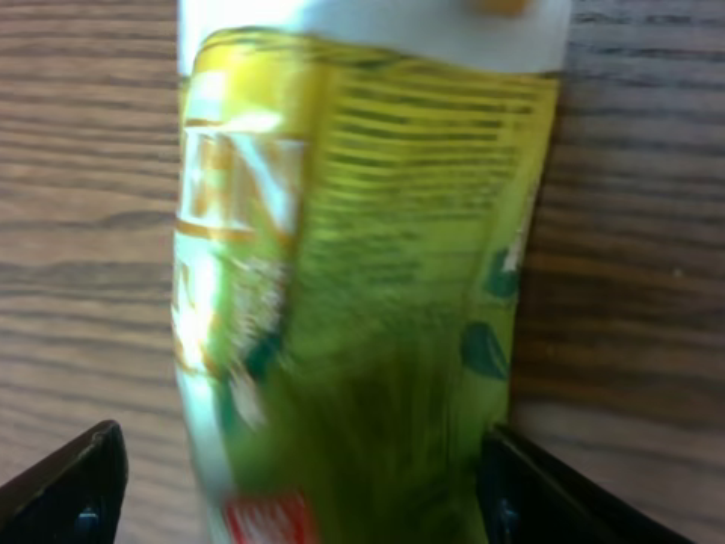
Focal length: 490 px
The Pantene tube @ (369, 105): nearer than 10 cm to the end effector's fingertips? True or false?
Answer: True
